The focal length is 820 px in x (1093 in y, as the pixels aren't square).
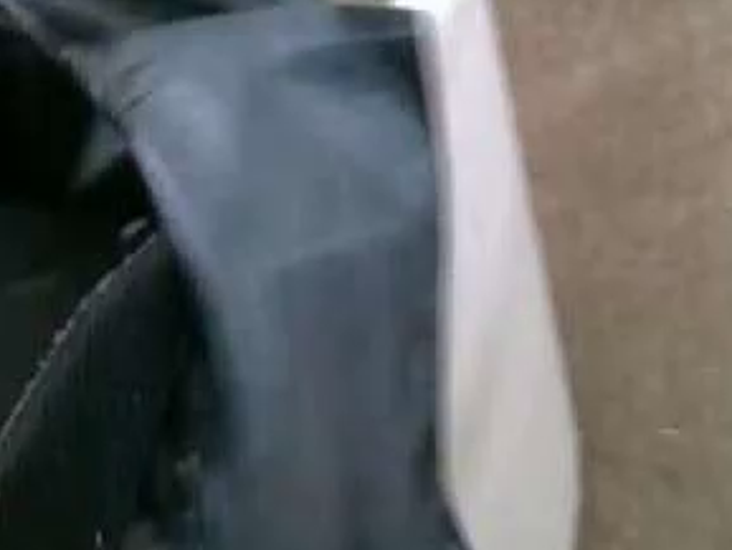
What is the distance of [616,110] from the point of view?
1.505ft

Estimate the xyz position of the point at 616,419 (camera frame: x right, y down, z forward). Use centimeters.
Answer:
(12.1, 5.2, 38.7)

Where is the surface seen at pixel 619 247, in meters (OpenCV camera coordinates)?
(0.135, -0.011, 0.424)

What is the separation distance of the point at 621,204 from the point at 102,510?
15.01 inches

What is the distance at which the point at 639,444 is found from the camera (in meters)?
0.378

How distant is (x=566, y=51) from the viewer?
491 millimetres

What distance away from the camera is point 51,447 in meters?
0.085

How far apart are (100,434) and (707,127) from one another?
407mm

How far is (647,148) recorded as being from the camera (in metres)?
0.441

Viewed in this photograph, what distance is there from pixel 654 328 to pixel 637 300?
0.050 ft

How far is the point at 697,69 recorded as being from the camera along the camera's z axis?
0.447 meters

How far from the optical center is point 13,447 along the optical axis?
0.080 metres

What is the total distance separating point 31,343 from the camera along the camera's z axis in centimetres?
9.1

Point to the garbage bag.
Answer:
[274,368]

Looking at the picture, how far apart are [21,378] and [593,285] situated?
0.369 m
